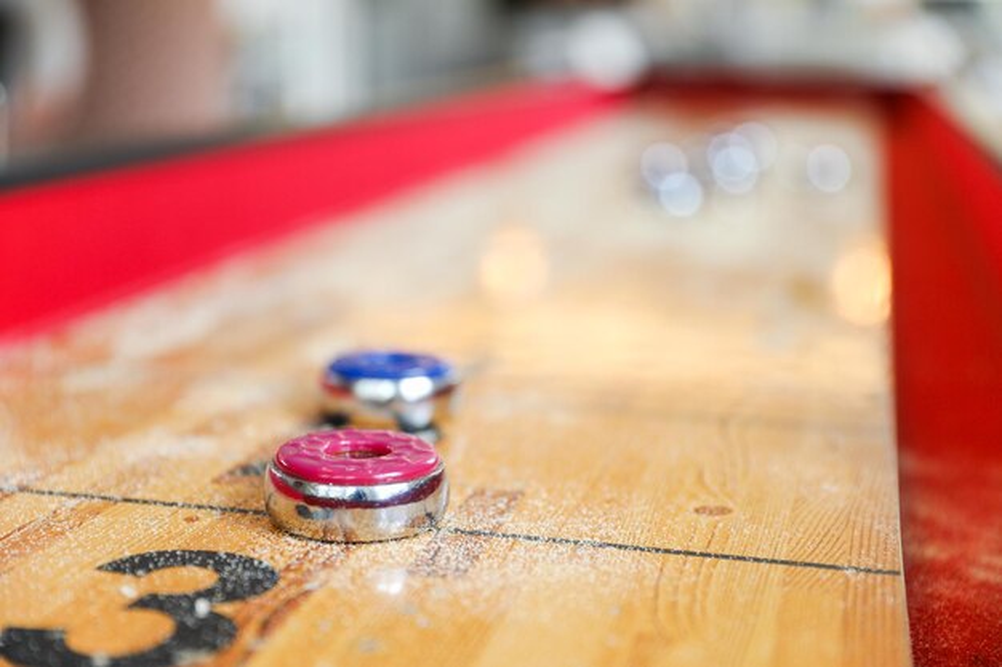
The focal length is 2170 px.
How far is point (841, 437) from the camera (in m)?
0.879
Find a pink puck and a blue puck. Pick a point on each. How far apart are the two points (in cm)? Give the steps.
Pink puck: at (357, 458), depth: about 75.9 cm
Blue puck: at (388, 367), depth: about 87.0 cm
Offset across the image: about 3.1 cm
Depth offset = 87.0 - 75.9 = 11.1 cm
Straight-line distance = sqrt(offset across the image^2 + depth offset^2) = sqrt(3.1^2 + 11.1^2) = 11.5 cm
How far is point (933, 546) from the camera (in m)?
0.831
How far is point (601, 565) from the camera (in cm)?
71.4
